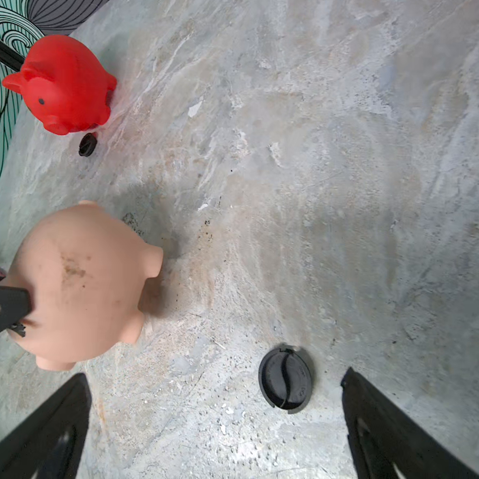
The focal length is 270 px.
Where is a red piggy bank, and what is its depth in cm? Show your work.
Position in the image: (63, 82)
Edges: (35, 116), (96, 57)
Apparent size = √((96 − 35)² + (116 − 57)²) = 85 px
True size ≈ 11.2 cm
Depth = focal length × true size ÷ apparent size = 270 × 11.2 ÷ 85 = 35.6 cm
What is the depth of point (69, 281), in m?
0.185
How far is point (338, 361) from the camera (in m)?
0.175
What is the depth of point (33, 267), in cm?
18.5
